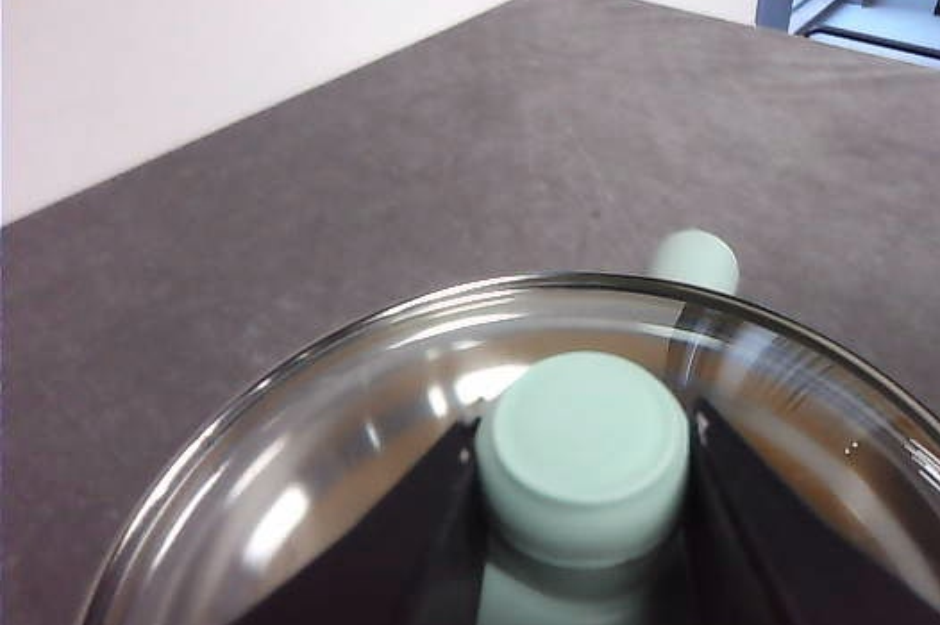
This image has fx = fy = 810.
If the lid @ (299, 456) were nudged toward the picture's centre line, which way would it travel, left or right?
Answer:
right
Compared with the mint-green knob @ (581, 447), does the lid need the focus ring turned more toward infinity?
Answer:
yes
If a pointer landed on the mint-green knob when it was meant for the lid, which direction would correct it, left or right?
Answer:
left
